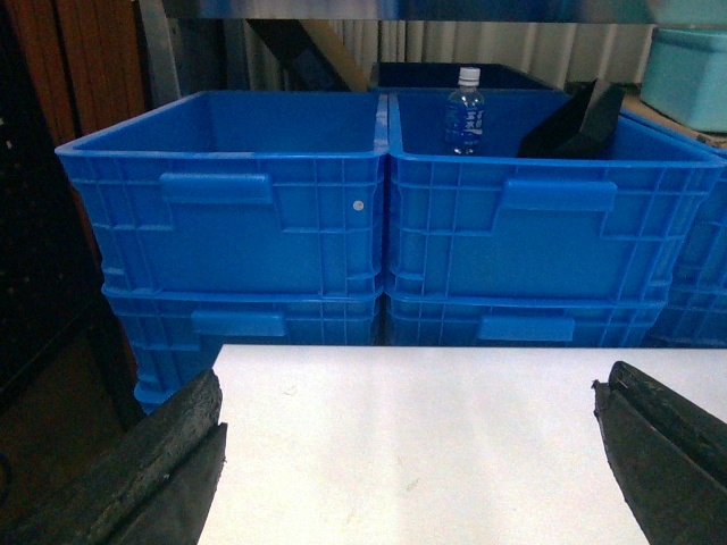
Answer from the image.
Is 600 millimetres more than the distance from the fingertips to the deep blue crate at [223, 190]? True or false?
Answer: True.
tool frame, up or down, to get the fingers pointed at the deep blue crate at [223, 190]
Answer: Down.
